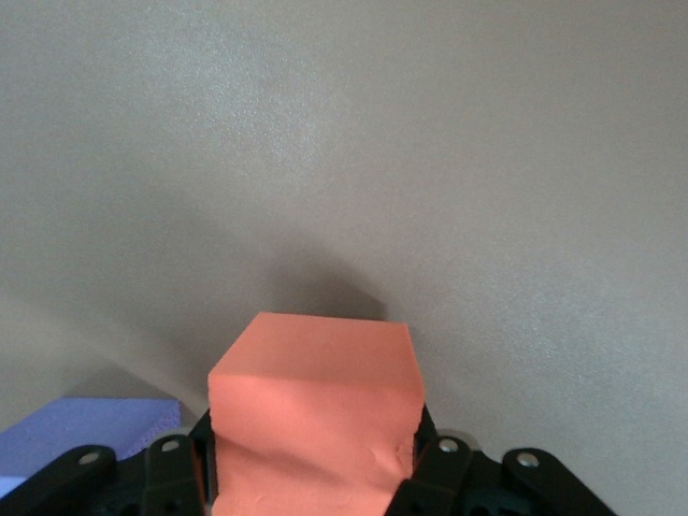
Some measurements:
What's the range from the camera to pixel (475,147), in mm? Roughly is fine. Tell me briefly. Its depth is about 176 mm.
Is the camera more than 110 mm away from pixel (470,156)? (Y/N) Y
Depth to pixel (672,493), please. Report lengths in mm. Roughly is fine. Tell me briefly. Its depth is about 196 mm.
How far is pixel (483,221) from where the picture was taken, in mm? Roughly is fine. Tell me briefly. It's about 181 mm away.
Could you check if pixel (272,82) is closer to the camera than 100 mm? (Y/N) N
